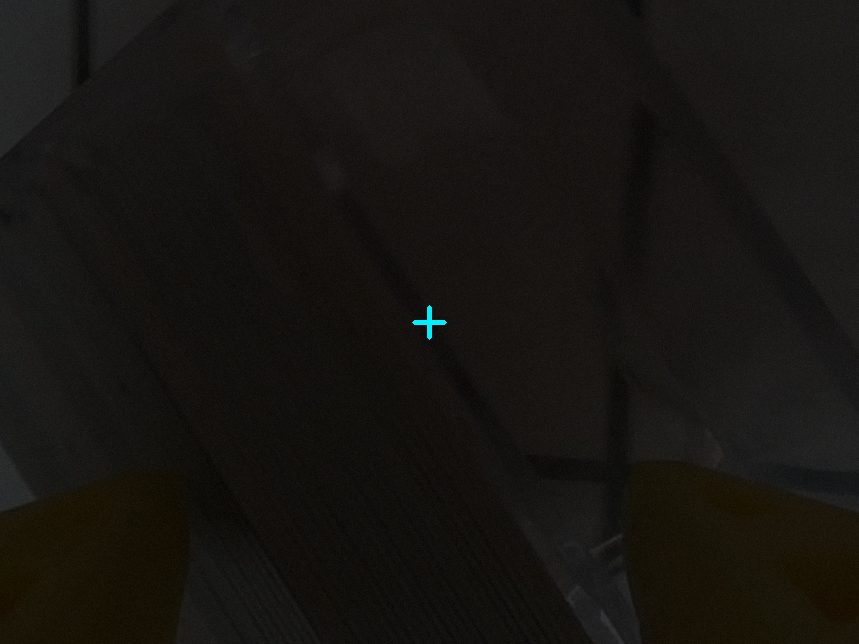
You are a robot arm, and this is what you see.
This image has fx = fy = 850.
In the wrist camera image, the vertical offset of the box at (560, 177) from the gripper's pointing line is 0.012 m up.
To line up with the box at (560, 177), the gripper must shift right.
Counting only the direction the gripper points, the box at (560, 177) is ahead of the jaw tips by 0.059 m.
